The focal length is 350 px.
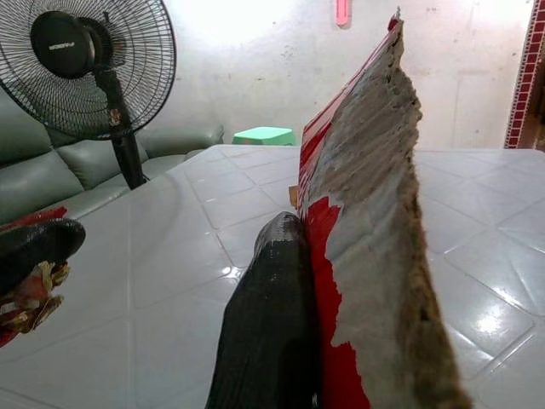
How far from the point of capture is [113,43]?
794 millimetres

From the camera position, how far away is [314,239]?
0.251 feet

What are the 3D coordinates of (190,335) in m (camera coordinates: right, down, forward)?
(-0.070, 0.117, 0.298)

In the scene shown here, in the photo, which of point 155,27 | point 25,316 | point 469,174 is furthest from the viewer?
point 155,27

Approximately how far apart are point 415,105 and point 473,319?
29.6 centimetres

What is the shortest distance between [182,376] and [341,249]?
0.239 metres

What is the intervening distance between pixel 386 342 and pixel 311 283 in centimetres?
1.7

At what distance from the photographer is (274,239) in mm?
77

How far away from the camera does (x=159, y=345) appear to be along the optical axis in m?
0.290

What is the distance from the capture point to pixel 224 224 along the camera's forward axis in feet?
1.621

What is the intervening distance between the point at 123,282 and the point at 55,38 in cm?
57.9

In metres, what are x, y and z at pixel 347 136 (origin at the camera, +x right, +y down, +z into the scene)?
(0.019, -0.016, 0.086)

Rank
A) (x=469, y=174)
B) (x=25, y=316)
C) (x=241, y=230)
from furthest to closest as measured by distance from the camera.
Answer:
(x=469, y=174) → (x=241, y=230) → (x=25, y=316)

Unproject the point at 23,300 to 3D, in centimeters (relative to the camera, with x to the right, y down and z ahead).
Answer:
(-12.8, 5.2, 17.9)

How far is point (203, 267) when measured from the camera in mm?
396

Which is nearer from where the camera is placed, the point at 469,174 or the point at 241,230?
the point at 241,230

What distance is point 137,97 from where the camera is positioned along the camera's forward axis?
0.859 m

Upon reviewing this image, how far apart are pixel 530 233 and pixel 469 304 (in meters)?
0.184

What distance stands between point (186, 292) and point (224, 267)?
0.179 ft

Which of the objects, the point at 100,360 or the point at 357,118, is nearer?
the point at 357,118

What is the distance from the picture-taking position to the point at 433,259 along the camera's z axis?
1.256 ft

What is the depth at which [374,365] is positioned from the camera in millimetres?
64

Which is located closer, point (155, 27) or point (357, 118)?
point (357, 118)
